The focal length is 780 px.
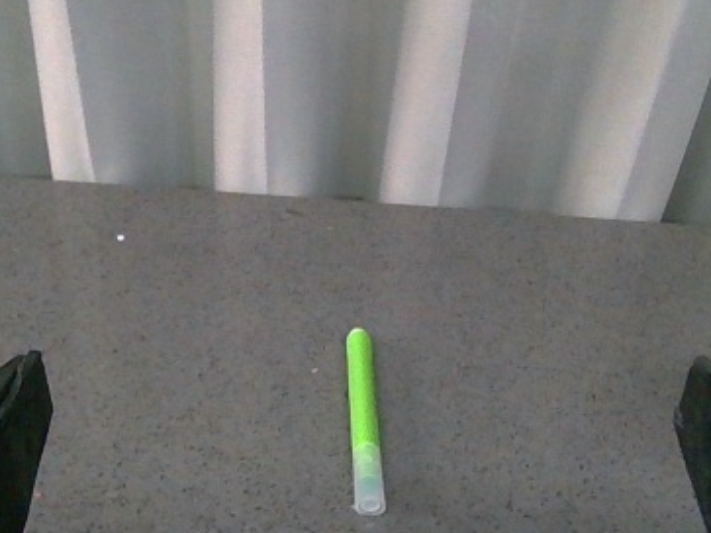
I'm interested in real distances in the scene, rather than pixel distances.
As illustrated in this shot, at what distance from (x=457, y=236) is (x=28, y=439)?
57.2cm

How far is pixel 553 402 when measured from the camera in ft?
1.62

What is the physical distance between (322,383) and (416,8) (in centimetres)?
29.4

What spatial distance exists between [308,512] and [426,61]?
1.163 ft

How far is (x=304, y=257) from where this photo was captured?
0.60 metres

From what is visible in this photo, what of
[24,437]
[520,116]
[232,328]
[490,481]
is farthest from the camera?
[520,116]

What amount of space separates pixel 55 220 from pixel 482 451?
0.38 metres

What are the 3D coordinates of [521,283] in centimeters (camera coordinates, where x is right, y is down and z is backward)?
(12.4, 1.2, -60.0)

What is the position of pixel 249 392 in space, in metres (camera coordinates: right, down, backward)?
(-0.064, 0.076, -0.474)

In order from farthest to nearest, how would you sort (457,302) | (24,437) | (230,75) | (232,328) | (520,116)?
(520,116) > (230,75) > (457,302) > (232,328) > (24,437)

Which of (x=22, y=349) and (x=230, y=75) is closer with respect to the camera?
(x=22, y=349)

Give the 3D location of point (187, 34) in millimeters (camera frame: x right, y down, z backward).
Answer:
(-138, -191, -624)

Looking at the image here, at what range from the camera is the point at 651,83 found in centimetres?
61.8

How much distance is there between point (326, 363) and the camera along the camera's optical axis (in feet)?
1.65

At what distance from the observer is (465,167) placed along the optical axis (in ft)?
2.19

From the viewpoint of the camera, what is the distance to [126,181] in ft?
2.25

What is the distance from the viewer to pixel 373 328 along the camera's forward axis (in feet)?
1.76

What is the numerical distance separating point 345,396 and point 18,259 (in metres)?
0.27

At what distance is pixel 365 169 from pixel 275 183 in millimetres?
86

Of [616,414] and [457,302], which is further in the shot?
[457,302]

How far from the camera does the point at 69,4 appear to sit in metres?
0.56

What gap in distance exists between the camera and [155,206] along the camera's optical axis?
2.133 feet

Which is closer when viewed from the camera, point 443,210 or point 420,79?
point 420,79
